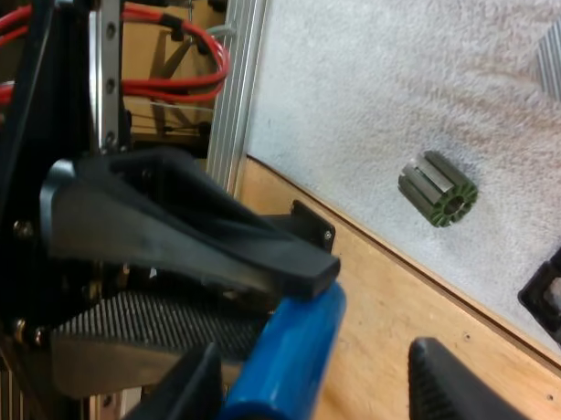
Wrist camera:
> How far is the cylinder at (x=291, y=356) from where the picture was taken?
~4.6 in
> Could you check if pixel (x=311, y=258) is closer to the camera than 9 in?
yes
> Check: pixel (x=467, y=294) nearer than 30 in to camera?
yes
> Out of pixel (x=497, y=141) and pixel (x=257, y=328), which is closer in?
pixel (x=257, y=328)
> Check whether the distance from the camera to pixel (x=135, y=223) is below 10 in.
yes
